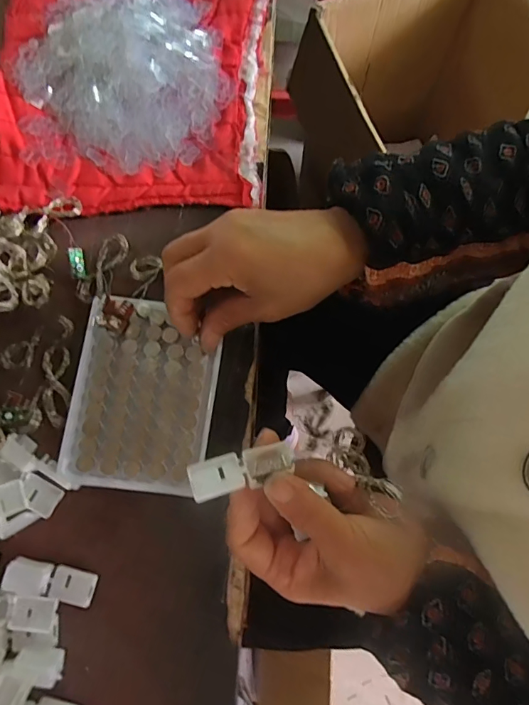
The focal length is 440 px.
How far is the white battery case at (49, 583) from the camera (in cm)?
28.5
